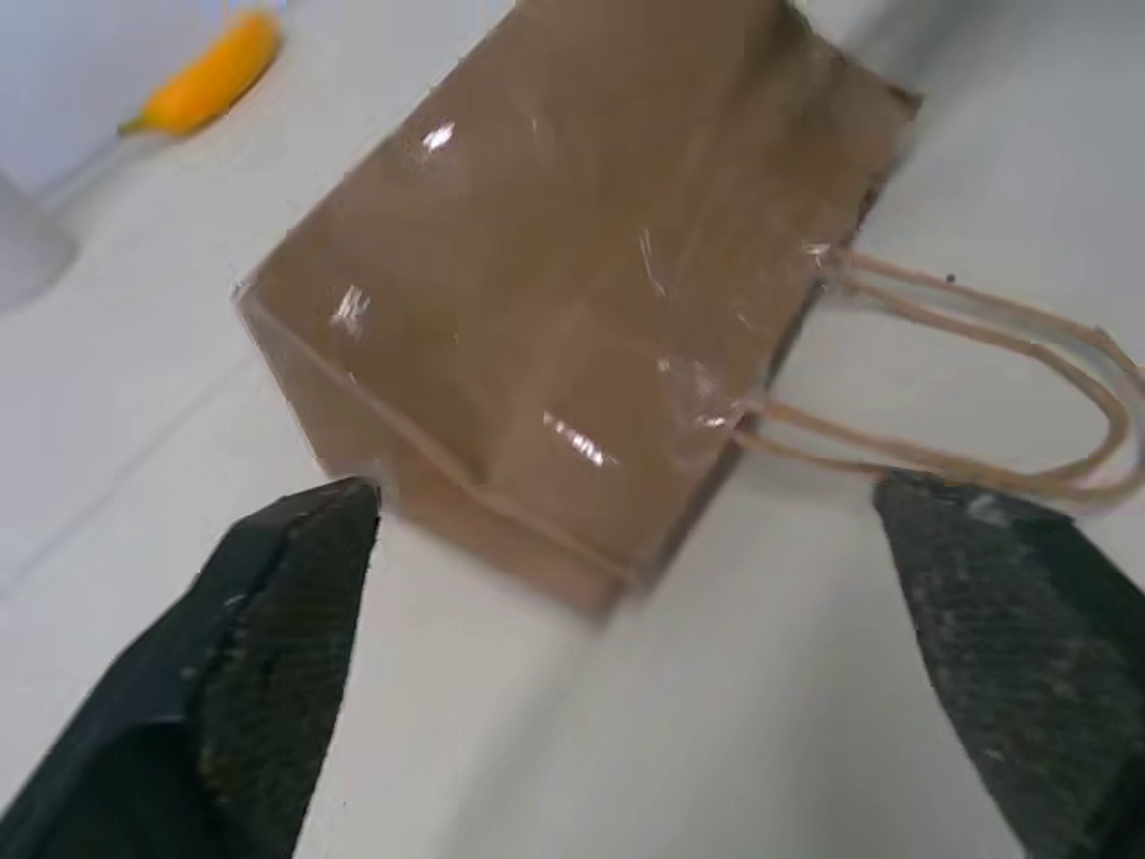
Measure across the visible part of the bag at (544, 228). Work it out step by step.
Real size ≈ 12.9 cm
Edge pixels: (391, 137), (776, 366)
Size in pixels = sqrt((776 - 391)^2 + (366 - 137)^2) = 448 px
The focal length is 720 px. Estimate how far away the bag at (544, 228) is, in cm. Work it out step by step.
Depth = focal length * real size / size in pixels = 720 * 12.9 / 448 = 20.7 cm
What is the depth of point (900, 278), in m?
0.243
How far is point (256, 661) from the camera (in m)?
0.064
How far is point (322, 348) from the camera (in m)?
0.172
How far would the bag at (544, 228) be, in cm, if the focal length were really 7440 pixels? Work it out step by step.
Depth = focal length * real size / size in pixels = 7440 * 12.9 / 448 = 214.2 cm
